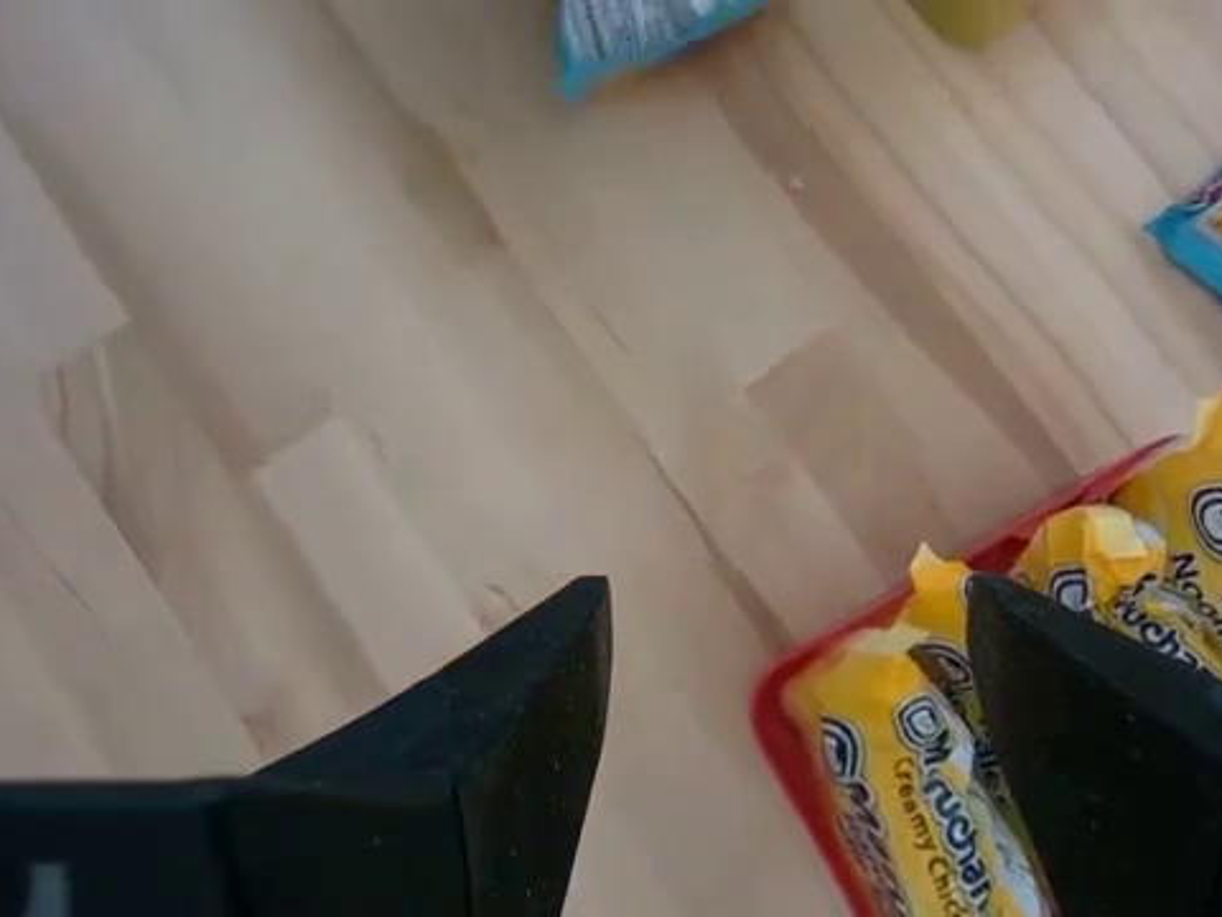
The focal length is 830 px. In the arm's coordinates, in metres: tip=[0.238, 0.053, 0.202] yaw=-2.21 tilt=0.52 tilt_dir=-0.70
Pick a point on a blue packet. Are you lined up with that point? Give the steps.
Blue packet: pixel (622, 36)
Going straight down, the gripper lands at: (727, 600)
Offset right in the image ≈ -0.043 m
Offset up in the image ≈ 0.216 m
Image right, in the arm's axes = (cos(yaw), sin(yaw)) = (cos(-2.21), sin(-2.21)) = (-0.597, -0.803)
Image up, in the arm's axes = (-sin(yaw), cos(yaw)) = (0.803, -0.597)
Move = offset right * image right + offset up * image up = -0.043 * (-0.597, -0.803) + 0.216 * (0.803, -0.597) = (0.199, -0.094) m
Goal = tip + move = (0.238, 0.053) + (0.199, -0.094) = (0.437, -0.041) m
Length of the move = sqrt(0.199^2 + (-0.094)^2) = 0.220 m
Lined up (within 0.02 m)? 0.220 >= 0.02, so no
